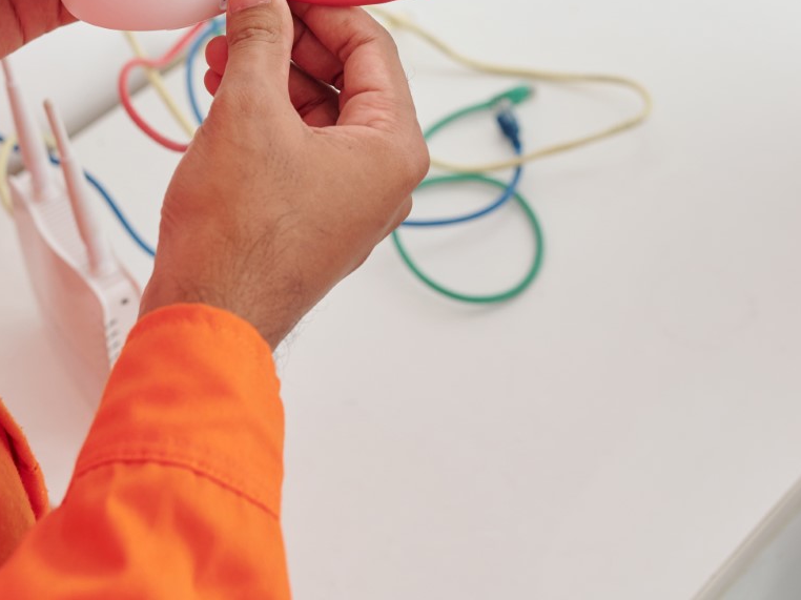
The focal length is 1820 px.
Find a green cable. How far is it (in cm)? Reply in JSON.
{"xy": [489, 182], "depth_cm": 84.4}
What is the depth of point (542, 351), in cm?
77.3
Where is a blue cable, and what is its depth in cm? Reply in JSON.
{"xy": [55, 163], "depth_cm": 85.6}
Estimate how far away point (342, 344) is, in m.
0.78
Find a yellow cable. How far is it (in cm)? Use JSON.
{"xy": [538, 77], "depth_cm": 89.1}
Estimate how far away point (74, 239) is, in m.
0.75
